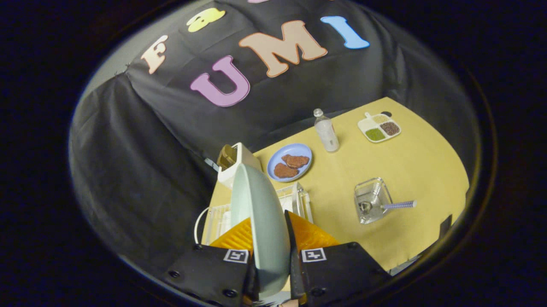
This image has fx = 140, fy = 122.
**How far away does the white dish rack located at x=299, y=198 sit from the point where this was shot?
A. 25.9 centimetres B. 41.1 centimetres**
B

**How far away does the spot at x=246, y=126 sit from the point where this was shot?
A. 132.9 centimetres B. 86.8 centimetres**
B

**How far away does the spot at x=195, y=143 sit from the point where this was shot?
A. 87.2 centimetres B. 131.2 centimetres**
A

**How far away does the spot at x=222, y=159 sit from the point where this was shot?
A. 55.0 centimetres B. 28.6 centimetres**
A

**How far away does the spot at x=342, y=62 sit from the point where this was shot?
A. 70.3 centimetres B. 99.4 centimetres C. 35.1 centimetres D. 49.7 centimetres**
D

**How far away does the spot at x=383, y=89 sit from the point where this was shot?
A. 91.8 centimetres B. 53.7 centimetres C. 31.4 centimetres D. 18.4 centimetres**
B

